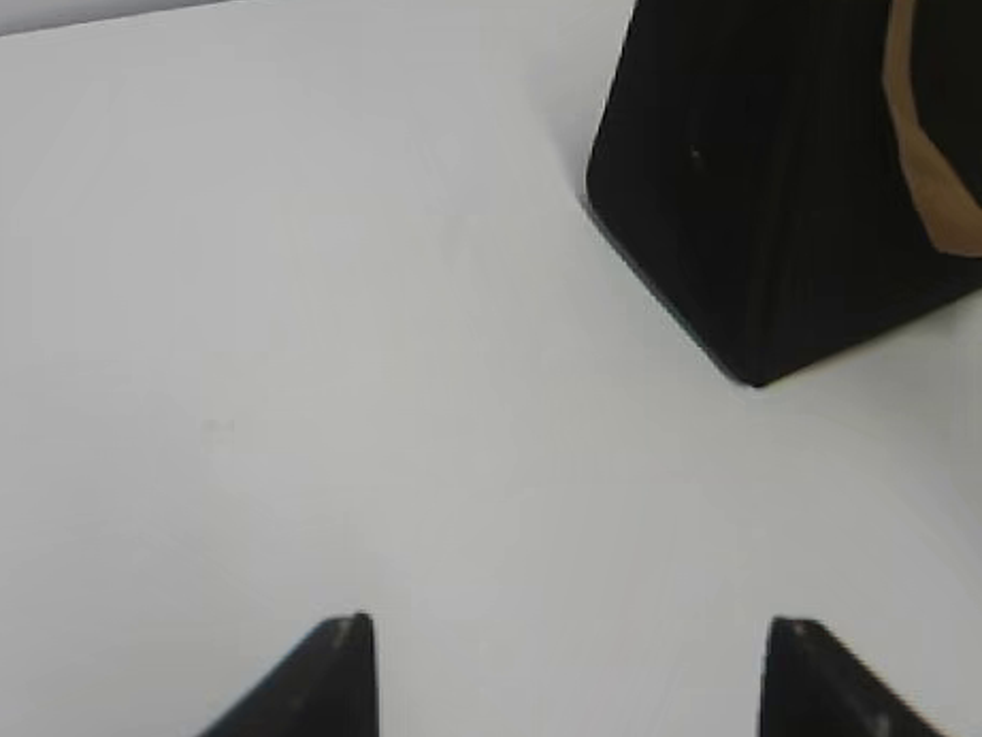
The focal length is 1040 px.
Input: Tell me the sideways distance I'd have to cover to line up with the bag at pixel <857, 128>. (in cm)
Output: 10.8 centimeters to the right
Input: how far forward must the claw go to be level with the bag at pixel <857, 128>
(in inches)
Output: ~11.6 inches
